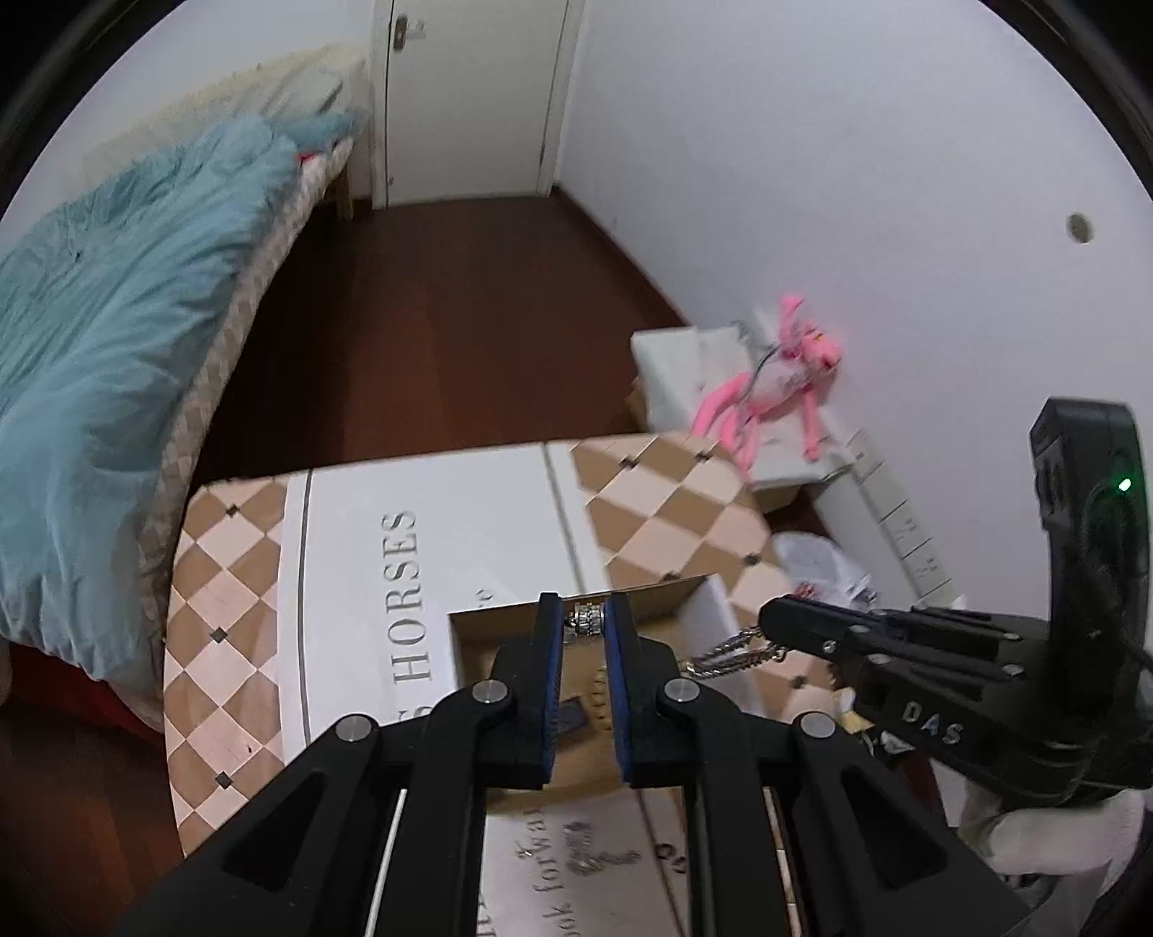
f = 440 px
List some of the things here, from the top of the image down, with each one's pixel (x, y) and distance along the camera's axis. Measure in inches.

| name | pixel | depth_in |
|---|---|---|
| pink plush toy | [805, 357] | 29.7 |
| white power strip | [890, 507] | 27.8 |
| open cardboard box | [691, 615] | 12.2 |
| silver chain | [582, 860] | 8.7 |

